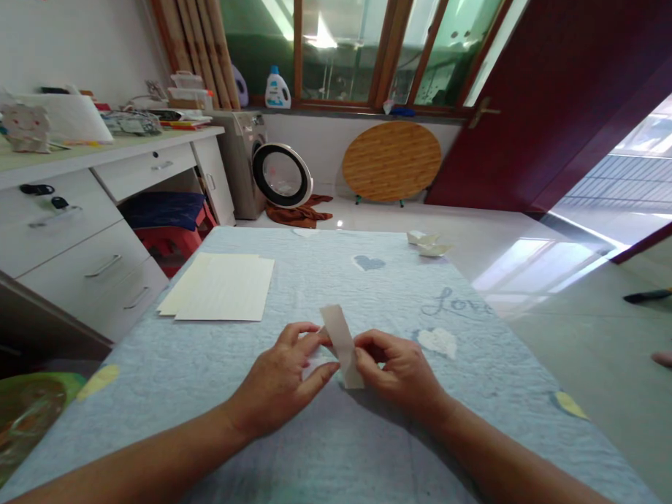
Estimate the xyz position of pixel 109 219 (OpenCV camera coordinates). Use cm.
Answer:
(-60.4, -11.4, 55.0)

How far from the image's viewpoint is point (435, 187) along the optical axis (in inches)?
89.73

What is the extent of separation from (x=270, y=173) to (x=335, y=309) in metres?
1.969

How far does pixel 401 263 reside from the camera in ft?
1.788

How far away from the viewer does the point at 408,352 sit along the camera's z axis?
10.09 inches

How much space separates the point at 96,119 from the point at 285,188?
0.999 metres

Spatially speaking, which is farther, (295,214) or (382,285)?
(295,214)

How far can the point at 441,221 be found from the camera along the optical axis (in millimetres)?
1964

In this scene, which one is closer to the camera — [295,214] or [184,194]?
[184,194]

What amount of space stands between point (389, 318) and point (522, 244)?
3.615m

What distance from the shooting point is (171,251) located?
4.044ft

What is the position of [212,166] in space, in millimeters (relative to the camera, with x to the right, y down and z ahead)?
(-609, -560, 1046)

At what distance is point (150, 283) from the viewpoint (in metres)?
0.740

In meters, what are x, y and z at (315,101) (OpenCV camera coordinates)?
(-0.174, -1.658, 1.809)

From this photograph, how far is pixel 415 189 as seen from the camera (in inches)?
86.04

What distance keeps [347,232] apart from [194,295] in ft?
1.365

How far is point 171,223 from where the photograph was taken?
740 millimetres

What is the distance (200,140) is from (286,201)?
1.914 ft

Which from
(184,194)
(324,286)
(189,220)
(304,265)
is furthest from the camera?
(184,194)

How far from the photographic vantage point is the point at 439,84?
182.2cm

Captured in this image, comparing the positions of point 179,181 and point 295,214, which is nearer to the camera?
point 179,181

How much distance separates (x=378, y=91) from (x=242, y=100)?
1.027 meters

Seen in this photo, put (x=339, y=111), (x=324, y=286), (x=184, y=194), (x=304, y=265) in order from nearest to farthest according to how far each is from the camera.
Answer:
(x=324, y=286) < (x=304, y=265) < (x=184, y=194) < (x=339, y=111)
